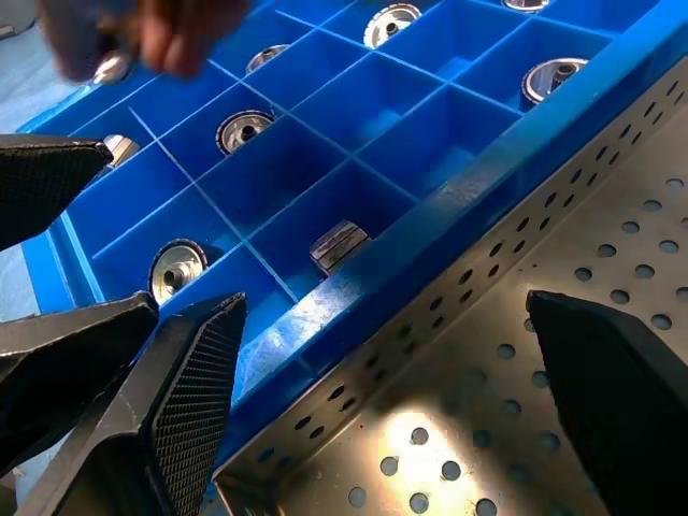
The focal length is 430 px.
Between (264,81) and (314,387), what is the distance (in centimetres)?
17.8

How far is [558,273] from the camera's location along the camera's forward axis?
7.02 inches

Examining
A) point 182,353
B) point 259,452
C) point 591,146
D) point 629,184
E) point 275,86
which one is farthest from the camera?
point 275,86

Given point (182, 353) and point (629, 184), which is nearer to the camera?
point (182, 353)

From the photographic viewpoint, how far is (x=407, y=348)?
16.5 cm

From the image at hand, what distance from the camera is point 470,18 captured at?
0.223 m

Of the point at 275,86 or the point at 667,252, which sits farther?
the point at 275,86

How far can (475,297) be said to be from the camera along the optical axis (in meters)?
0.176

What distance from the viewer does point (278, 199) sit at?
221mm

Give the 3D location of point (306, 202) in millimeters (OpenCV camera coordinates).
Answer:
(-13, -23, 176)

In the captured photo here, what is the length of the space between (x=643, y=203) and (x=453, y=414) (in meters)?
0.125

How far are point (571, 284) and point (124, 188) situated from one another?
0.218 metres

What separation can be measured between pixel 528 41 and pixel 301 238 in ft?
0.463

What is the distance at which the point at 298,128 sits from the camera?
20.6 cm

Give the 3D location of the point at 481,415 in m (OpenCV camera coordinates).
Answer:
(0.054, 0.059, 0.158)

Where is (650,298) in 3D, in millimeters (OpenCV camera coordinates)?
(122, 16, 165)

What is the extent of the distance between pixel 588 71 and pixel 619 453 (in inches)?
5.17

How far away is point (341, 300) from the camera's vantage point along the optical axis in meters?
0.121

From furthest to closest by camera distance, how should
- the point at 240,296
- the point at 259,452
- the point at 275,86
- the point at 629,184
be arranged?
the point at 275,86 → the point at 629,184 → the point at 259,452 → the point at 240,296

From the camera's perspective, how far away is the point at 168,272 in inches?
7.31

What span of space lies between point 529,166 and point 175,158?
0.176 meters

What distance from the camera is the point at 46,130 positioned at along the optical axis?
235 mm
